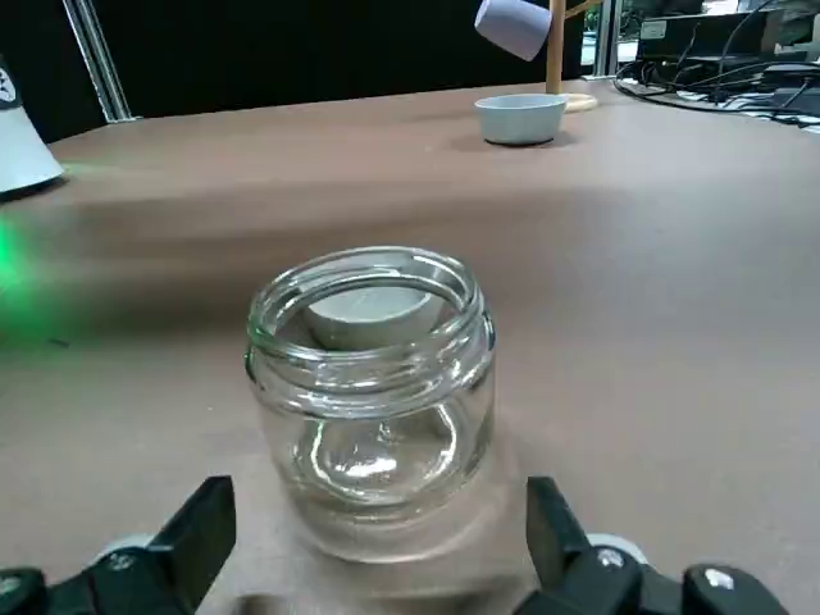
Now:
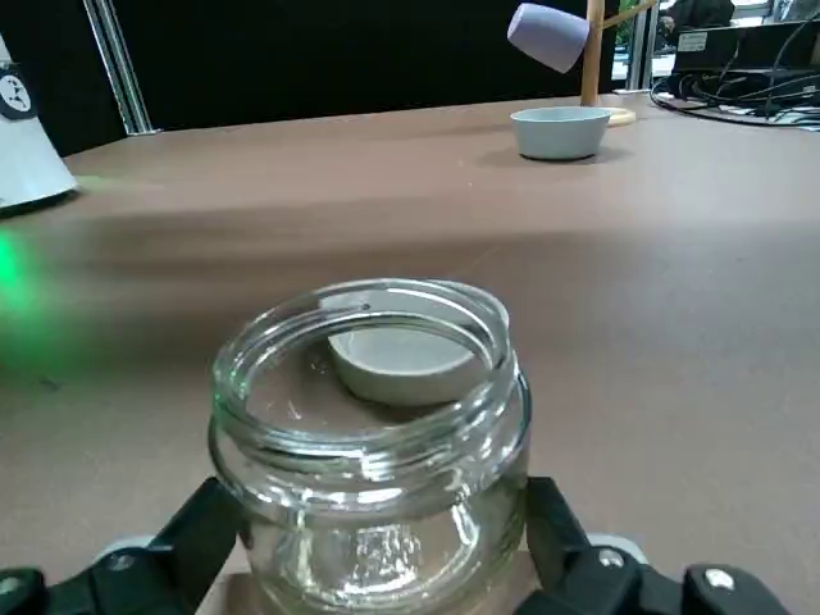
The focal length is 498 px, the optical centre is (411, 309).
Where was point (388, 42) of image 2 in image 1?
[363, 30]
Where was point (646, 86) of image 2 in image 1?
[612, 72]
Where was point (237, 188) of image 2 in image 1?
[219, 174]
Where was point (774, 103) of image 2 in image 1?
[723, 89]
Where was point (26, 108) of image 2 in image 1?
[11, 98]
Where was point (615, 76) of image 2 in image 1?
[584, 61]
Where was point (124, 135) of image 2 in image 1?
[104, 122]
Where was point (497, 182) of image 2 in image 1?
[462, 165]
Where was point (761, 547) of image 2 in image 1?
[628, 433]
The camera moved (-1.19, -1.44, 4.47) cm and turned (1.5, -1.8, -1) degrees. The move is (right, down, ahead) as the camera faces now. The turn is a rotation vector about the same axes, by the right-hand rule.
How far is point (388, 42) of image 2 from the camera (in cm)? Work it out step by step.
Same point in image 1: (363, 30)
Lens distortion: small
Without the rotation = (363, 30) rotated by (-1.5, 1.8, 1) degrees = (384, 47)
Disparity in y = 47 − 42 = 5 px, too small to triangulate
Estimated depth ≈ 107.4 cm
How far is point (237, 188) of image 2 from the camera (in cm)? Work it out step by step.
Same point in image 1: (219, 174)
Lens distortion: small
Without the rotation = (219, 174) rotated by (-1.5, 1.8, 1) degrees = (240, 186)
Disparity in x = 240 − 237 = 3 px, too small to triangulate
Estimated depth ≈ 58.3 cm
